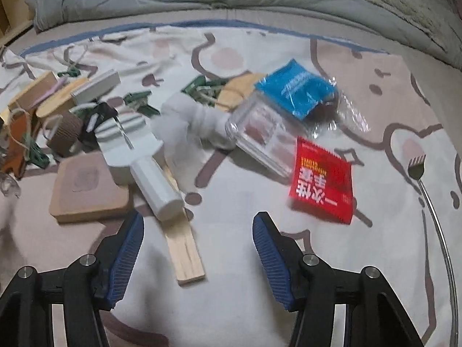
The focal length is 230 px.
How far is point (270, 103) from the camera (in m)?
0.198
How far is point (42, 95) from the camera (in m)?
0.268
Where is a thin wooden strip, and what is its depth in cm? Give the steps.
Location: (184, 250)
Opposite edges: (169, 251), (196, 243)
Size in the image = √((196 - 169)² + (251 - 243)²) = 28 px
Real size ≈ 1.8 cm
Distance from the camera = focal length × real size / size in the image = 230 × 1.8 / 28 = 14.8 cm
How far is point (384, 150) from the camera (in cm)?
18.1
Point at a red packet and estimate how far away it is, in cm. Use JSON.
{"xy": [321, 184], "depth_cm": 15.1}
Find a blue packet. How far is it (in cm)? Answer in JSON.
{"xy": [295, 90], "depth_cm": 19.7}
